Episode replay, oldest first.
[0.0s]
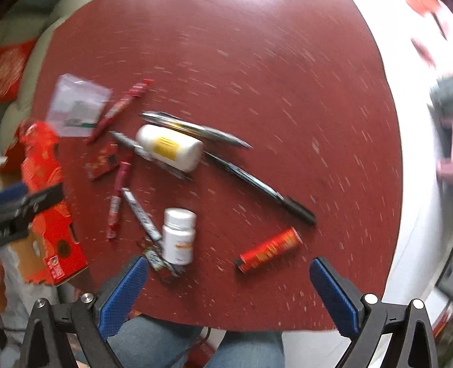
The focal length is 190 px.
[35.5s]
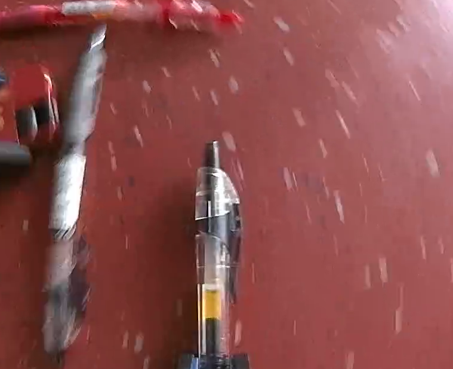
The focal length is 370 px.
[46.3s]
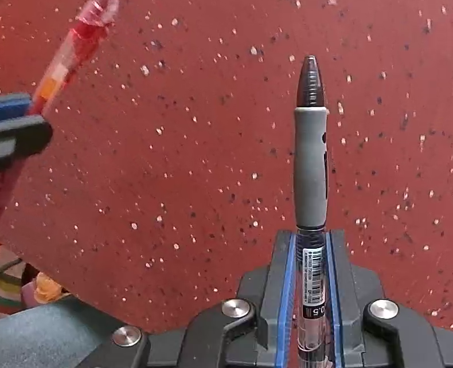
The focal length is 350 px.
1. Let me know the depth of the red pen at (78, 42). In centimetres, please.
13 centimetres.
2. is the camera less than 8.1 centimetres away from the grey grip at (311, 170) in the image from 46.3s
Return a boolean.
False
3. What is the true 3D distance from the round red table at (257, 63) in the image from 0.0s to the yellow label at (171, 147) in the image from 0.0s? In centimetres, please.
14 centimetres.
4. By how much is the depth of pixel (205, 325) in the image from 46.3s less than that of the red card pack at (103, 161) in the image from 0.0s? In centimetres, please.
18 centimetres.
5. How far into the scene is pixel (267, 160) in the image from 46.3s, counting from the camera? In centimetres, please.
18 centimetres.
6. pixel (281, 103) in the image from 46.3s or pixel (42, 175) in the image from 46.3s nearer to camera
Pixel (281, 103) in the image from 46.3s.
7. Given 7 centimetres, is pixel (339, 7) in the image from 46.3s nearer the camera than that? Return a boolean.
False
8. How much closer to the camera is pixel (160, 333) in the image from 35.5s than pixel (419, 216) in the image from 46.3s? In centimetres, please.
4 centimetres.
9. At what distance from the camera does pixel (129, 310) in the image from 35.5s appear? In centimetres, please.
13 centimetres.
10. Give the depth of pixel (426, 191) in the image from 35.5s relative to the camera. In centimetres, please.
14 centimetres.
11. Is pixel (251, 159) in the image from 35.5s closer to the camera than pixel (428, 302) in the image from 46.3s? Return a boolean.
True
